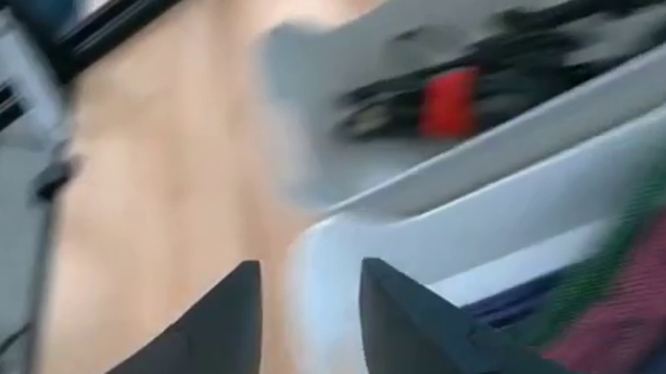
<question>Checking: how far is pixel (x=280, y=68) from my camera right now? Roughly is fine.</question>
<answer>Around 29 centimetres.</answer>
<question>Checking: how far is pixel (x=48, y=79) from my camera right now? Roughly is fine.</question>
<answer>Around 54 centimetres.</answer>
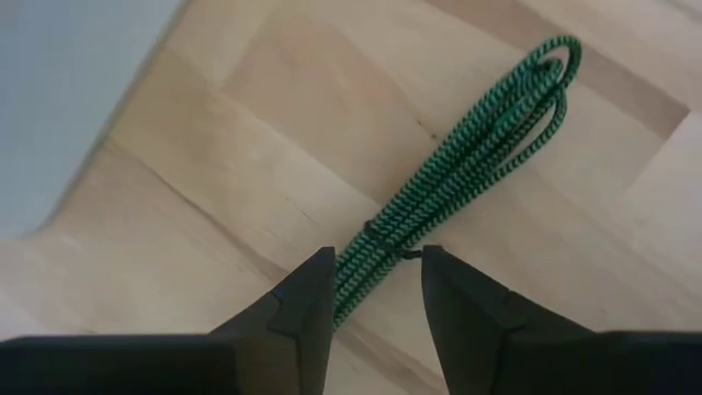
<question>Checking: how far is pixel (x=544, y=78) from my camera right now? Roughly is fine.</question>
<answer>Around 11 centimetres.</answer>
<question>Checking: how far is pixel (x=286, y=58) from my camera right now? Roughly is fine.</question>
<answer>Around 14 centimetres.</answer>
